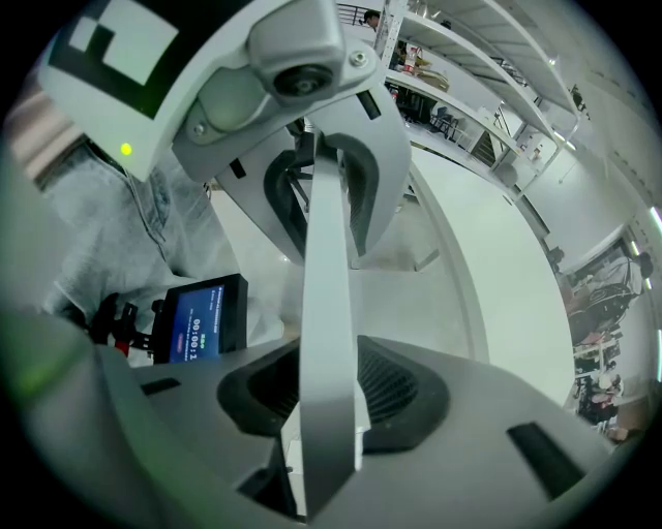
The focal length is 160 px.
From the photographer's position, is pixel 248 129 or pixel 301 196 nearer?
pixel 248 129

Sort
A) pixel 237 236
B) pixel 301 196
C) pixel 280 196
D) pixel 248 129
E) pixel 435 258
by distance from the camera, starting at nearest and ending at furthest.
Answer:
pixel 248 129
pixel 280 196
pixel 435 258
pixel 237 236
pixel 301 196

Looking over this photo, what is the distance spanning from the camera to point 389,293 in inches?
39.32

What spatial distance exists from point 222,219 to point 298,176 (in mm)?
748

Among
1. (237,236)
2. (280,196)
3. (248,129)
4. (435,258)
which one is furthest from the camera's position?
(237,236)

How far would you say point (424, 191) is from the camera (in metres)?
0.31

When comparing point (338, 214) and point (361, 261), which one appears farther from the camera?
point (361, 261)

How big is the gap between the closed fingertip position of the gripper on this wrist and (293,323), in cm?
85.2

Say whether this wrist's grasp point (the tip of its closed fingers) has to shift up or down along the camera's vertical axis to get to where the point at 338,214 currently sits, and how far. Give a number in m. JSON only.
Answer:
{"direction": "up", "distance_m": 0.076}

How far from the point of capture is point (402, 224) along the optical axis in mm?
1339

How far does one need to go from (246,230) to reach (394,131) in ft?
4.10

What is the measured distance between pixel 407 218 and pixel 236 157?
156.3cm

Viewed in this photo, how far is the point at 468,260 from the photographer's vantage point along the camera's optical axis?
8.36 inches

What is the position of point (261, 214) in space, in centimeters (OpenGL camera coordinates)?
(-4.9, 3.1, -10.0)

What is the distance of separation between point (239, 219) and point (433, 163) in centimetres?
131.1

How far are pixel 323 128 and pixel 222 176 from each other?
0.221 feet

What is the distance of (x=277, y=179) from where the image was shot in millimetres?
94

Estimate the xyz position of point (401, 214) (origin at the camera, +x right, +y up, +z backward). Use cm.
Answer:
(68.1, 42.8, -140.6)

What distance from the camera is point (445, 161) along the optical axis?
405 millimetres

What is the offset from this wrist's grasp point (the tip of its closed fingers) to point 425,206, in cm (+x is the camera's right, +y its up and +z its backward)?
(22.8, 17.6, -21.7)

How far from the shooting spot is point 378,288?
100.6cm

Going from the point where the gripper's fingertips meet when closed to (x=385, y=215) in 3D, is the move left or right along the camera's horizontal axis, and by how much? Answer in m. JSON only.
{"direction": "right", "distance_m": 0.045}

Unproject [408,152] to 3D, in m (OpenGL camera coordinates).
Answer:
(0.047, 0.066, -0.080)

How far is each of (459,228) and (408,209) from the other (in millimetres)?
1404

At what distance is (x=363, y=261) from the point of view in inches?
42.94

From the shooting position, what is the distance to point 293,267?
1016 mm

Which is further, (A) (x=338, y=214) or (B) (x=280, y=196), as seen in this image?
(B) (x=280, y=196)
